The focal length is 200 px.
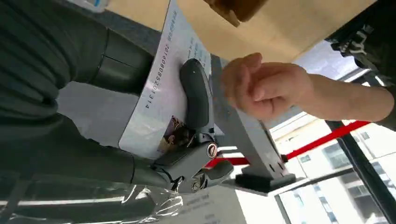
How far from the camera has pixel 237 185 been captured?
100.4 centimetres
